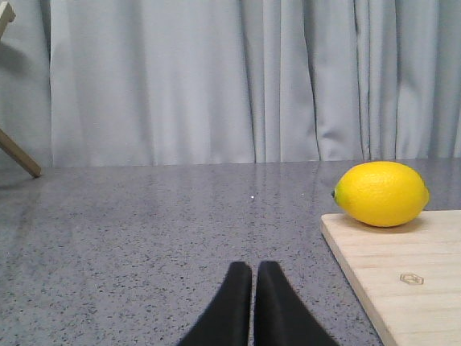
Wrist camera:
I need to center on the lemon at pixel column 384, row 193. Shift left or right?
Right
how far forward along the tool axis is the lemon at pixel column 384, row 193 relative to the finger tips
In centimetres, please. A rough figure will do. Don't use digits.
Twenty-four centimetres
